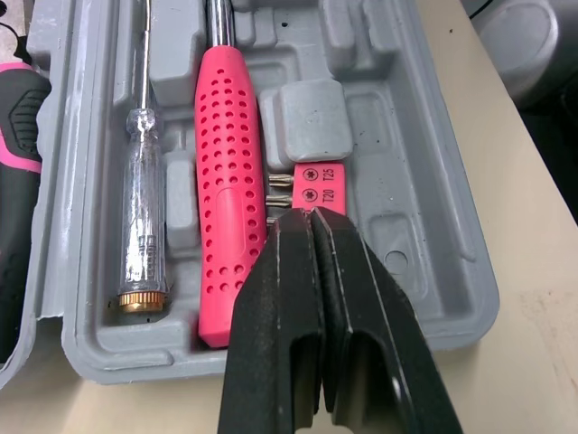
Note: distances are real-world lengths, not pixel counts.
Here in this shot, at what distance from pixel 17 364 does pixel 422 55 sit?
16.1 cm

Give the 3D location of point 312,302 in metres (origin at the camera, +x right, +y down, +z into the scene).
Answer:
(0.004, 0.015, 0.061)

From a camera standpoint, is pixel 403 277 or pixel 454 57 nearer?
pixel 403 277

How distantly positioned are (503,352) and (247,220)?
0.302ft

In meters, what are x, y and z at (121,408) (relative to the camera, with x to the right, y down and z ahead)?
(-0.054, 0.061, 0.113)

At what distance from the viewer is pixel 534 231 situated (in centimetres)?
12.7

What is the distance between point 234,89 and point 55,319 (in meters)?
0.092

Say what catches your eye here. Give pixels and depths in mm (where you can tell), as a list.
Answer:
- pink bit holder (316,185): 115 mm
- hammer (229,182): 112 mm
- clear screwdriver (143,235)

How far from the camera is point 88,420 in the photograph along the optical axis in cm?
11.2

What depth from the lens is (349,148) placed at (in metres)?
0.116

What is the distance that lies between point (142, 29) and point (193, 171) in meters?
0.062

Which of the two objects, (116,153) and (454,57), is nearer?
(116,153)

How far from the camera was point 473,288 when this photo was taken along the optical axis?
0.332 ft

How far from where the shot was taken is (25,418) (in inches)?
4.28

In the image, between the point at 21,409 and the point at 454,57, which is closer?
the point at 21,409

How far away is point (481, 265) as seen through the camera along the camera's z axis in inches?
4.05

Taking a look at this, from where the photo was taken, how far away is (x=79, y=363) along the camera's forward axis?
9.1 cm

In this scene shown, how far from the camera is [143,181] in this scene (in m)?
0.120
